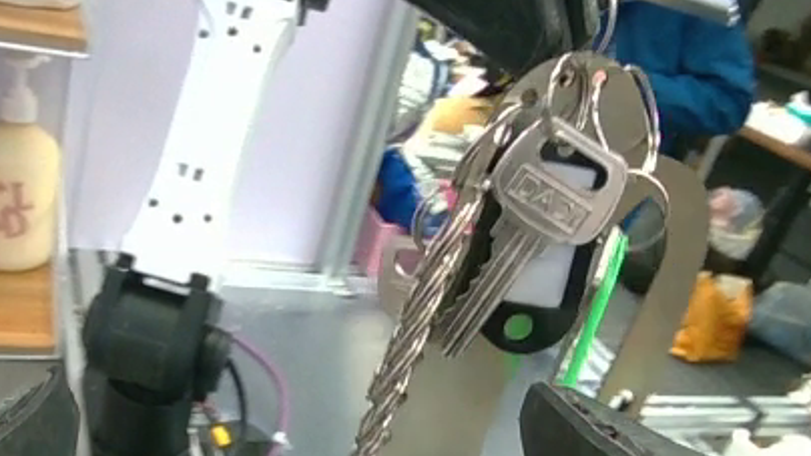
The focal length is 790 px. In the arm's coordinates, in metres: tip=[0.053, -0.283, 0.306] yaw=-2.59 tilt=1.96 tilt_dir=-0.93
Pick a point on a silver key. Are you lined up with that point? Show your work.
Silver key: pixel (545, 209)
Where the gripper would land if lowered straight down: below the picture
Offset right in the picture ≈ 0.042 m
Offset up in the picture ≈ 0.027 m
Picture right, in the arm's axes = (cos(yaw), sin(yaw)) = (cos(-2.59), sin(-2.59)) = (-0.852, -0.524)
Picture up, in the arm's axes = (-sin(yaw), cos(yaw)) = (0.524, -0.852)
Move = offset right × picture right + offset up × picture up = 0.042 × (-0.852, -0.524) + 0.027 × (0.524, -0.852) = (-0.022, -0.045) m
Goal = tip + move = (0.053, -0.283) + (-0.022, -0.045) = (0.031, -0.328) m
Distance to move = √((-0.022)² + (-0.045)²) = 0.050 m
Lined up (within 0.02 m)? 0.050 ≥ 0.02, so no
